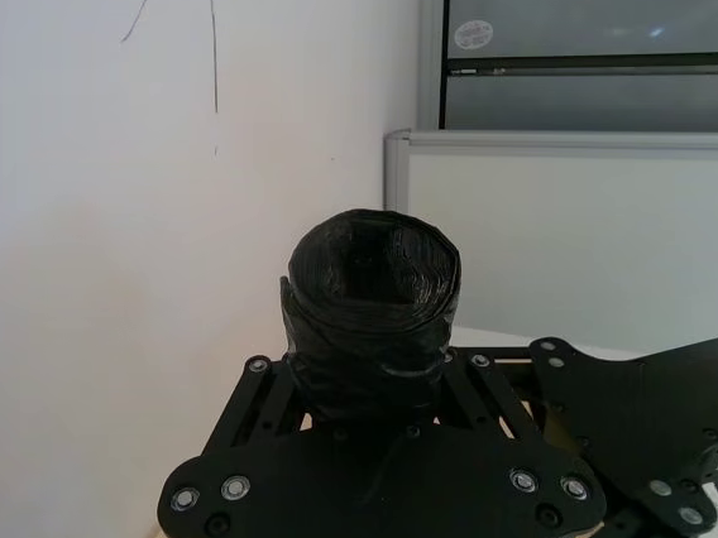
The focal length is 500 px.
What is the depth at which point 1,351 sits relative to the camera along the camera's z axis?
0.199m

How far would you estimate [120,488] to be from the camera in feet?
0.961

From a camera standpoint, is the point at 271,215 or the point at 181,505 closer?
the point at 181,505

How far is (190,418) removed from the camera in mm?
356

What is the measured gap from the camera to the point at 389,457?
118 mm

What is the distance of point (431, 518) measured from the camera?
0.104 m

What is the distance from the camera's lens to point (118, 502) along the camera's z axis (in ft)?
0.954

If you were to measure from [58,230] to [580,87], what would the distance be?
105.4 centimetres

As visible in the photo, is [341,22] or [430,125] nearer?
[341,22]

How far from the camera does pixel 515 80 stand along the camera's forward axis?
1.030 meters

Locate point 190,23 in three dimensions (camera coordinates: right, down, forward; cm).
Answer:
(-9.4, -13.7, 27.1)

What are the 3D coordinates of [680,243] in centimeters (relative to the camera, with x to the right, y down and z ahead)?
(48.4, -3.9, 74.7)

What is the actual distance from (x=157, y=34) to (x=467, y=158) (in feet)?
1.931

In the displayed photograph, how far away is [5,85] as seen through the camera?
17.7 centimetres

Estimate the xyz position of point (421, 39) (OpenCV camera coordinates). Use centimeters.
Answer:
(12.1, -44.4, 95.0)

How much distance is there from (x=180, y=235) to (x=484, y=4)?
0.923m

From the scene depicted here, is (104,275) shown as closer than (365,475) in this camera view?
No

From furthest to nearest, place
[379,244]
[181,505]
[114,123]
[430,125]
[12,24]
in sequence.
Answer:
1. [430,125]
2. [114,123]
3. [12,24]
4. [379,244]
5. [181,505]

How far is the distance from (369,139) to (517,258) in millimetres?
310

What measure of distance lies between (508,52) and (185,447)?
3.177ft

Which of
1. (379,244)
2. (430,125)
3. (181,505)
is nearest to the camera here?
(181,505)

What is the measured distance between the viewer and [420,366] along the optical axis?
0.126 m

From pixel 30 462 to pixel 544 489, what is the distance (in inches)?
9.08
